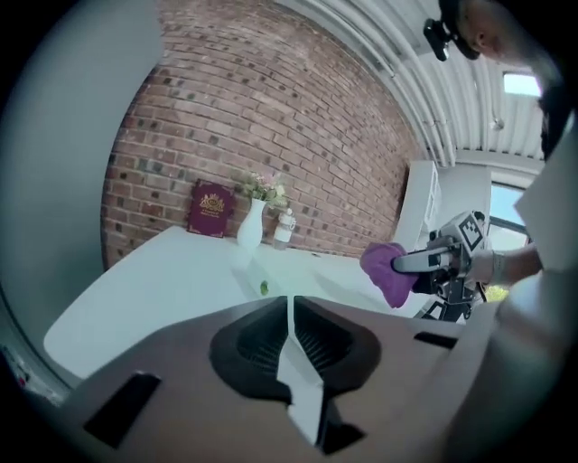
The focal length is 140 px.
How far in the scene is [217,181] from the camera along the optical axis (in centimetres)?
54.0

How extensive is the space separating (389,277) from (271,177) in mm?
480

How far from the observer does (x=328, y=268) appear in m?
0.606

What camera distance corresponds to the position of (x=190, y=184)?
49.3cm

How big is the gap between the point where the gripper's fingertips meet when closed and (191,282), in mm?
251

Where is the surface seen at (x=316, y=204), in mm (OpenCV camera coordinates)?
(169, -148, 791)

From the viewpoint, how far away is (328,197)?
2.673ft

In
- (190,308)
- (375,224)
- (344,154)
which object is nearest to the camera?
(190,308)

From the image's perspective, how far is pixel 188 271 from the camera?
0.872 feet

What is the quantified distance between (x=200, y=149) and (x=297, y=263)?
2.104ft

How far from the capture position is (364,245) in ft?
3.633

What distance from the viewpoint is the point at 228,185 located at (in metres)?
0.565

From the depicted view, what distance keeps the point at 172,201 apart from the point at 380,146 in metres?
1.484

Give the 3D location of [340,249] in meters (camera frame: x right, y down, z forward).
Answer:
(0.388, 0.145, 0.973)

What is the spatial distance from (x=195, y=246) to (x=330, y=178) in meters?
0.779

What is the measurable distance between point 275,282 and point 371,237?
1116 millimetres

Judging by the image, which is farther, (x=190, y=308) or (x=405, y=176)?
(x=405, y=176)

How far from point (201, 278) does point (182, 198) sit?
42.4 cm

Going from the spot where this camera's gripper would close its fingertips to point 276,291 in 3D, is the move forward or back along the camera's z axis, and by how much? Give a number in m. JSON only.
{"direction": "forward", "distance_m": 0.201}

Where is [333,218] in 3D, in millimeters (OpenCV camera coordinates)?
(302, -75, 873)

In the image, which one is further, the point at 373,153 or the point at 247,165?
the point at 373,153

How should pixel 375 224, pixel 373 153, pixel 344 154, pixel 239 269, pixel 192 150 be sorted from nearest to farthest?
pixel 239 269 → pixel 192 150 → pixel 344 154 → pixel 373 153 → pixel 375 224

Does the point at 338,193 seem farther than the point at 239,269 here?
Yes

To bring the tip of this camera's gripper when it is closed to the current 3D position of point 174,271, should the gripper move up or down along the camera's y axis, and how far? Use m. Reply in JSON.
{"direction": "down", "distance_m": 0.040}

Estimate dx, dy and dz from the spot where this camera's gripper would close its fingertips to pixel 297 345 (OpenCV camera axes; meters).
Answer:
(0.007, 0.130, 0.066)

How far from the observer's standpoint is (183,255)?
0.321m

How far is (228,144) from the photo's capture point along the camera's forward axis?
0.518 meters
